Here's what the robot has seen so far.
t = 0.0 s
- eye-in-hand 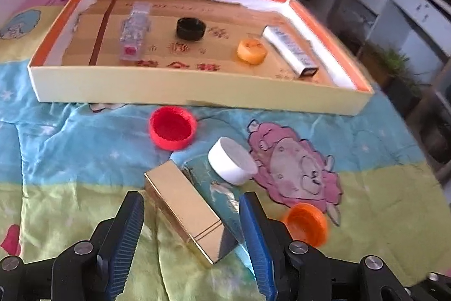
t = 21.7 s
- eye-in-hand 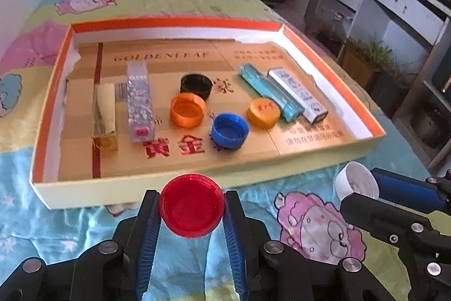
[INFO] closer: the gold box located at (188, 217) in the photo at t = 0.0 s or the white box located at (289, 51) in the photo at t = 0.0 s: The gold box
